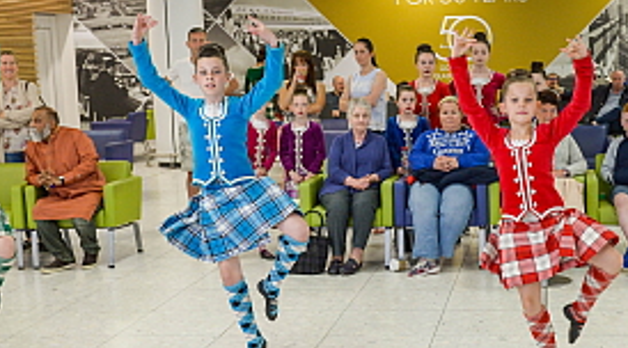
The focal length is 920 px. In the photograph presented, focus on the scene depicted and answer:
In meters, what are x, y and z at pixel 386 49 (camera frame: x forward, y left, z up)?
(19.20, -1.51, 2.61)

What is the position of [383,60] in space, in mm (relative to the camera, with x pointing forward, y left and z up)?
(19280, -1469, 2375)

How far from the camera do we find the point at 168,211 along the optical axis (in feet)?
35.8

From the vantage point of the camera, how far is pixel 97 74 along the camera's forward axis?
20.8 metres

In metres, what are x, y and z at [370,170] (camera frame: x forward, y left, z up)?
(7.41, -0.45, 0.03)

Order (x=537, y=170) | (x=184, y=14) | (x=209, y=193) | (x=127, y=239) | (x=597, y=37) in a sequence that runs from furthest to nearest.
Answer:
(x=597, y=37), (x=184, y=14), (x=127, y=239), (x=209, y=193), (x=537, y=170)

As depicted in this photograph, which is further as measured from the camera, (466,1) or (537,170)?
(466,1)

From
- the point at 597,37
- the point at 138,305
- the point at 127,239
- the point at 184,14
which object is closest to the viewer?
the point at 138,305

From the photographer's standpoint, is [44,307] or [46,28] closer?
[44,307]

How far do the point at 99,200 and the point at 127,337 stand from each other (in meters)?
2.37

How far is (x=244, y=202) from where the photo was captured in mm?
4883

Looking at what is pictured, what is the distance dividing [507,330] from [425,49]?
3.24m

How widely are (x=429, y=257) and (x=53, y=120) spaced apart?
3402mm

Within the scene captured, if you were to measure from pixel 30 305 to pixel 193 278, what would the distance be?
122 centimetres

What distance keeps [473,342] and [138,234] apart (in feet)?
13.6

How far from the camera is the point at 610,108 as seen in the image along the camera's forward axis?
934 cm

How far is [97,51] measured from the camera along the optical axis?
2077 cm

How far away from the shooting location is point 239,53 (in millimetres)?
19782

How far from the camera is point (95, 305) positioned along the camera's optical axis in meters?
6.76

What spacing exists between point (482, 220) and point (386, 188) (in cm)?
80

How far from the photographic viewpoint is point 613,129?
26.1ft

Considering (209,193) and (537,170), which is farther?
(209,193)

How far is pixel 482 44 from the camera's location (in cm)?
769
